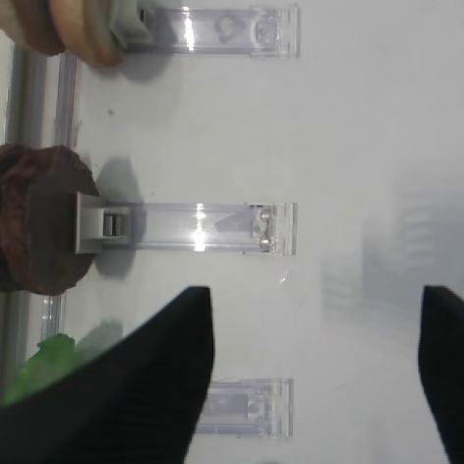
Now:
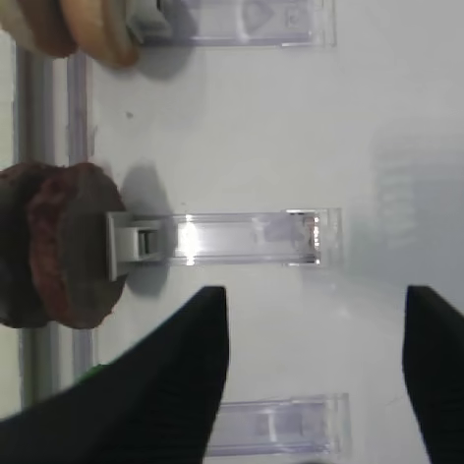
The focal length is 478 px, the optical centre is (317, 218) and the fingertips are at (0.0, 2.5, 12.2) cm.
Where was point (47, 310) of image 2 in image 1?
[11, 271]
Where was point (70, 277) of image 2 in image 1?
[33, 242]
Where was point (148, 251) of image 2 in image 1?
[115, 233]
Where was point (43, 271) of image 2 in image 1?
[10, 234]
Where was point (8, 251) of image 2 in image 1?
out of view
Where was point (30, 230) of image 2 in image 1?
[2, 197]
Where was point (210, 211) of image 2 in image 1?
[179, 201]
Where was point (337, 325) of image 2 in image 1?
[287, 313]
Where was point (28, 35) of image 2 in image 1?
[19, 33]
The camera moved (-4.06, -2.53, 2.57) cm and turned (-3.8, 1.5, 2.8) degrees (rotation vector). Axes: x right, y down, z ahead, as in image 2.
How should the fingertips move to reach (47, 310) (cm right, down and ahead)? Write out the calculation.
Same point in image 1: (11, 271)
Lens distortion: small
Corrected for the turn = (11, 271) rotated by (3.8, -1.5, -2.8) degrees = (-3, 255)
Disparity in y = 255 − 310 = -55 px
Pixels from centre = 255 − 218 = 37 px
Depth = (focal length × move down − pixels from centre × move ahead) / disparity = (478 × (-2.53) − 37 × 2.57) / (-55) = (-1209.34 − 95.09) / (-55) = -1304.43 / (-55) = 23.7 cm
Right of the camera ≈ -13.2 cm
Down from the camera ≈ 4.5 cm
Offset = (right, down, depth) − fingertips = (-13.2, 4.5, 23.7) − (0.0, 2.5, 12.2) = (-13.2, 2.0, 11.5) cm
Between the fingers? no
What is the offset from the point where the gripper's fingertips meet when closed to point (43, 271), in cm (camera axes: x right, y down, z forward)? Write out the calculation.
Same point in image 1: (10, 234)
Lens distortion: small
Corrected for the turn = (10, 234) rotated by (3.8, -1.5, -2.8) degrees = (-7, 218)
Disparity in y = 218 − 271 = -53 px
Pixels from centre = 218 − 218 = 0 px
Depth = (focal length × move down − pixels from centre × move ahead) / disparity = (478 × (-2.53) − 0 × 2.57) / (-53) = (-1209.34 − 0) / (-53) = -1209.34 / (-53) = 22.8 cm
Right of the camera ≈ -12.9 cm
Down from the camera ≈ 2.5 cm
Offset = (right, down, depth) − fingertips = (-12.9, 2.5, 22.8) − (0.0, 2.5, 12.2) = (-12.9, 0.0, 10.6) cm
Between the fingers? no
